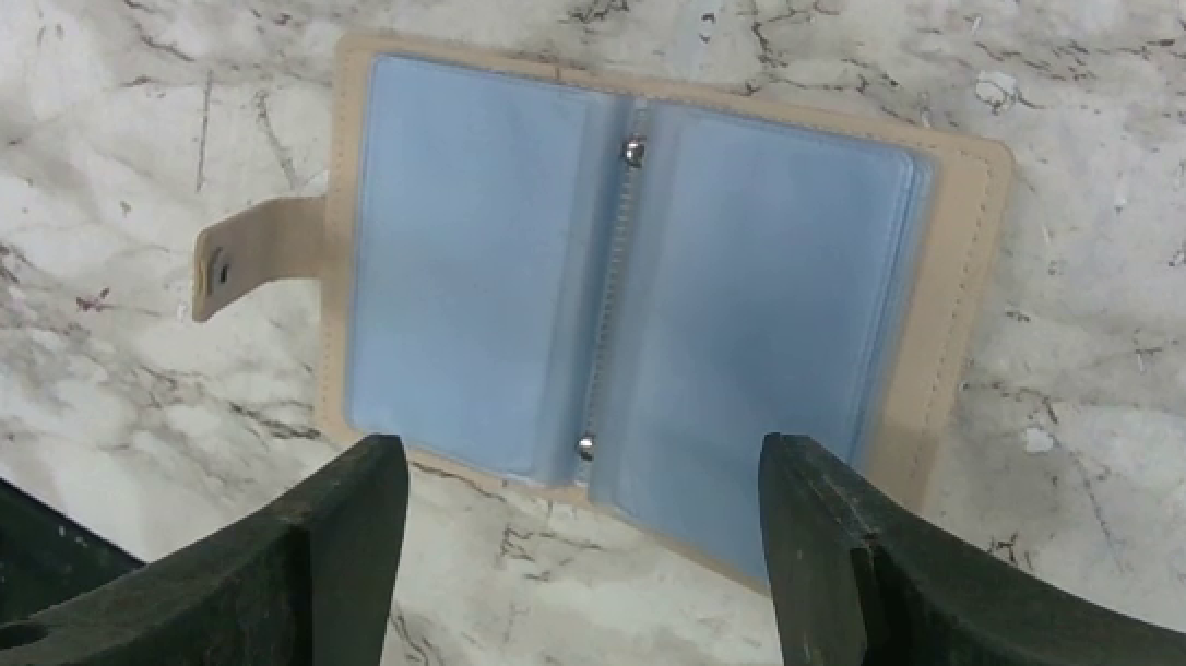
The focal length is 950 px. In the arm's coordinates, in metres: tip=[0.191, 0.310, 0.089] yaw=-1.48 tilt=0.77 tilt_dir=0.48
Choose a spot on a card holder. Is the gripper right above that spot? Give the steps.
Card holder: pixel (649, 271)
Spot straight below the gripper: (695, 370)
Gap right in the image ≈ -0.012 m
Gap up in the image ≈ 0.021 m
Image right, in the arm's axes = (cos(yaw), sin(yaw)) = (cos(-1.48), sin(-1.48)) = (0.091, -0.996)
Image up, in the arm's axes = (-sin(yaw), cos(yaw)) = (0.996, 0.091)
Move = gap right × image right + gap up × image up = -0.012 × (0.091, -0.996) + 0.021 × (0.996, 0.091) = (0.020, 0.014) m
Target = tip + move = (0.191, 0.310) + (0.020, 0.014) = (0.211, 0.324) m
Distance to move = √(0.020² + 0.014²) = 0.024 m
Lined up (within 0.02 m)? 0.024 ≥ 0.02, so no
